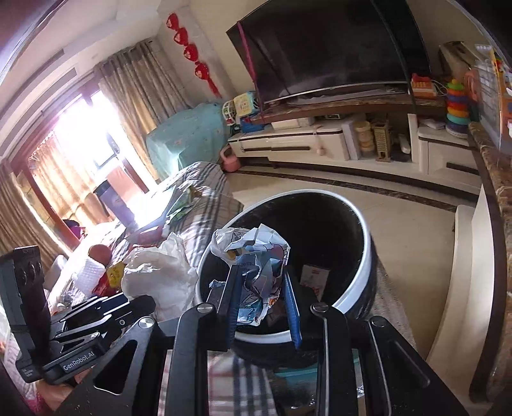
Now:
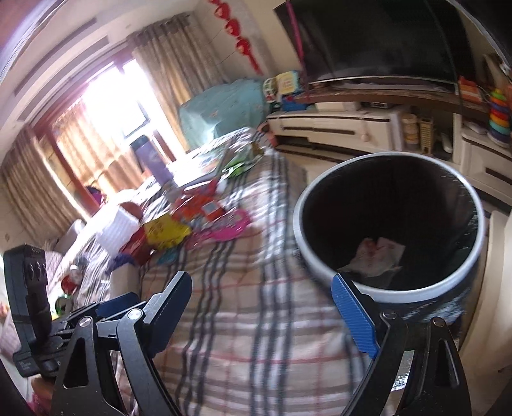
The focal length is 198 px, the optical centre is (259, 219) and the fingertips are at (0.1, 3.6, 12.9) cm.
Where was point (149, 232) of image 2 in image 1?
[110, 277]
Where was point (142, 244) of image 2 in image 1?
[107, 287]
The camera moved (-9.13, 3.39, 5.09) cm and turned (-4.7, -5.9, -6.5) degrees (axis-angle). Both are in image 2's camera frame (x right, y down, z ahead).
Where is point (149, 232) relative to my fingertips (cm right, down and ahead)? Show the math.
Same point in image 1: (110, 277)
Lens distortion: too large to triangulate
Depth by eye: about 25.5 cm
Right of the camera: about -16.1 cm
Down from the camera: about 1.8 cm
Offset = (right, down, depth) - fingertips = (-16.1, 1.8, 25.5) - (0.1, 3.6, 12.9) = (-16.2, -1.8, 12.6) cm
Between the fingers? no
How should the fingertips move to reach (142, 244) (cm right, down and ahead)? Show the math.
Same point in image 1: (107, 287)
Lens distortion: too large to triangulate
Depth by eye: about 25.7 cm
Right of the camera: about -17.6 cm
Down from the camera: about 3.6 cm
Offset = (right, down, depth) - fingertips = (-17.6, 3.6, 25.7) - (0.1, 3.6, 12.9) = (-17.7, 0.0, 12.8) cm
Between the fingers? no
